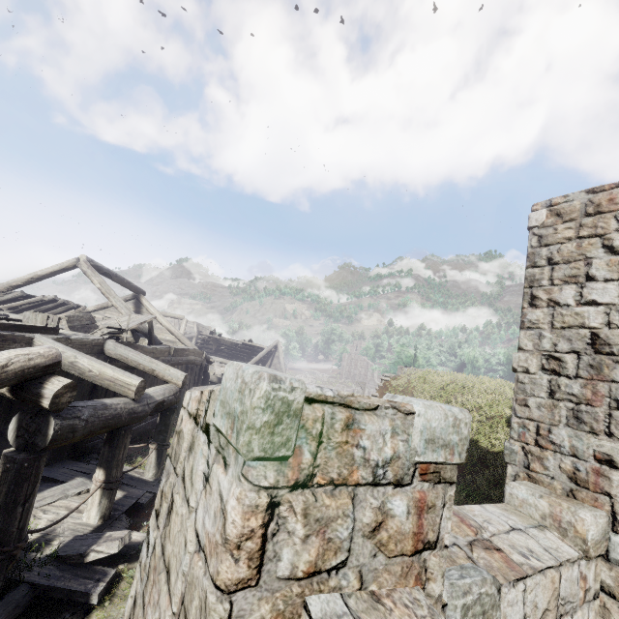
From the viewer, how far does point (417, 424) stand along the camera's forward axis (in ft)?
5.14

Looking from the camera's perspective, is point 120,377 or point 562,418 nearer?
point 562,418

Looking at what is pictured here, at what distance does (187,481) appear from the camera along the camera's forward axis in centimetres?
164

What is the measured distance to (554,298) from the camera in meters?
4.55

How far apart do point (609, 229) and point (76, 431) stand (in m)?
8.07

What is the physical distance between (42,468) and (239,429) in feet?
15.3

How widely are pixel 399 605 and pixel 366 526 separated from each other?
0.38m

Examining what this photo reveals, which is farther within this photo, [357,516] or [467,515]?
[467,515]

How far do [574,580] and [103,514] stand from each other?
7081mm

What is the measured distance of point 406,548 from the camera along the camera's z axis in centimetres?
151

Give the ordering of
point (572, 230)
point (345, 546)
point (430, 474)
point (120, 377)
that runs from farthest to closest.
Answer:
point (120, 377) → point (572, 230) → point (430, 474) → point (345, 546)

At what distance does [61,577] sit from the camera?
4.33 m

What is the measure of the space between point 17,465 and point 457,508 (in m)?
5.23

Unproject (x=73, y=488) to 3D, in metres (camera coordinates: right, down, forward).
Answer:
(-4.93, 3.76, 6.48)

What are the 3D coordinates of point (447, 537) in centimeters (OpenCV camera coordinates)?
(74, 123, 167)

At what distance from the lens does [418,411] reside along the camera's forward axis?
1579mm

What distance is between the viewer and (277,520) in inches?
45.7

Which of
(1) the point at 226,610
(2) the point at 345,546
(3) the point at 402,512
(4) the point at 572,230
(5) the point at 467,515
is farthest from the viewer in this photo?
(4) the point at 572,230

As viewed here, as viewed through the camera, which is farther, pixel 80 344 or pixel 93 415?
pixel 80 344

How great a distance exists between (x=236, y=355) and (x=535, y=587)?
31.9m

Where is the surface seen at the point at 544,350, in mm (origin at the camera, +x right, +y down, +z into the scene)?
(3398, 596, 4484)

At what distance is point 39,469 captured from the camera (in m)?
4.01

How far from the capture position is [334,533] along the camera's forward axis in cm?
129
